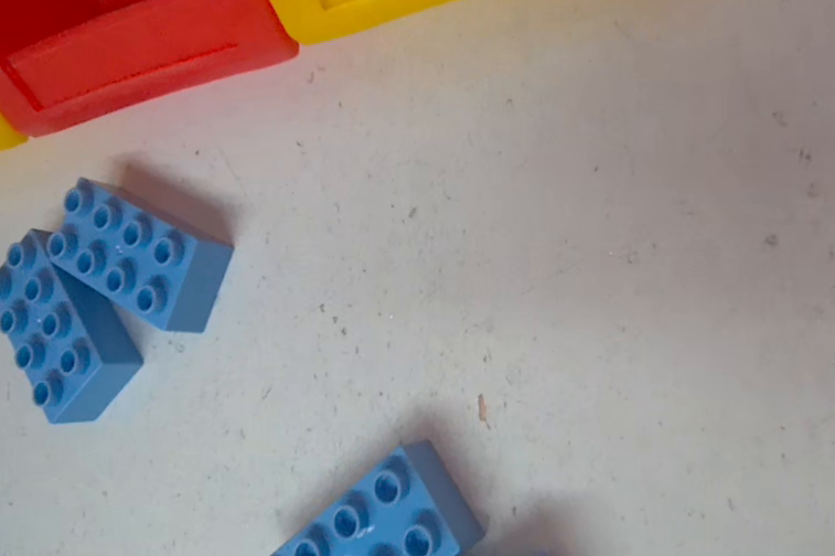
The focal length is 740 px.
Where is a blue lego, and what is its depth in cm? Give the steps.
Pixel: (78, 357)
Edge pixels: (11, 245), (104, 409)
Apparent size = sqrt((104 - 11)^2 + (409 - 245)^2) = 189 px
Real size: about 7.0 cm
Depth = focal length * real size / apparent size = 740 * 7.0 / 189 = 27.4 cm
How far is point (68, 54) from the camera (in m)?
0.253
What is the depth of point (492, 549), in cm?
21.8
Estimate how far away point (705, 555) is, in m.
0.196
